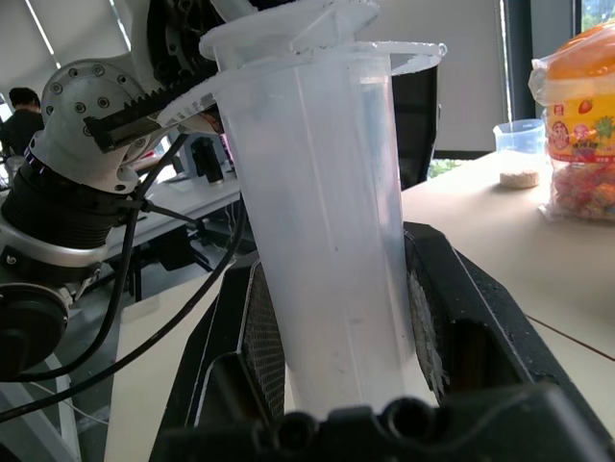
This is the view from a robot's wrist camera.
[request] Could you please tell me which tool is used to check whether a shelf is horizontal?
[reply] A spirit level
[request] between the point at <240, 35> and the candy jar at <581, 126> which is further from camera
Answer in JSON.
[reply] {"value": "candy jar at <581, 126>"}
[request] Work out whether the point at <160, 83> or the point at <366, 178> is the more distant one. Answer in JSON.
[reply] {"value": "point at <160, 83>"}
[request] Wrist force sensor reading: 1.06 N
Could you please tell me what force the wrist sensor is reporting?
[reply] 1.06 N
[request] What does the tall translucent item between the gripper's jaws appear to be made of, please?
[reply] Plastic
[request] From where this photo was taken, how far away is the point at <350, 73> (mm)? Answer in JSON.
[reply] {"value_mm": 66}
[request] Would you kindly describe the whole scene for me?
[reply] A black gripper is holding a tall, translucent white container in what looks like an office or lab. A robot arm with black cables is on the left, and a light-coloured table on the right holds a packaged jar and a small clear tub. Further back there are more desks and a person with dark hair at the far left.
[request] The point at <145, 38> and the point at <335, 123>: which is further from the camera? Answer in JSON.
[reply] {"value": "point at <145, 38>"}
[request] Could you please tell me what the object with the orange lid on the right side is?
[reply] A plastic jar of candy
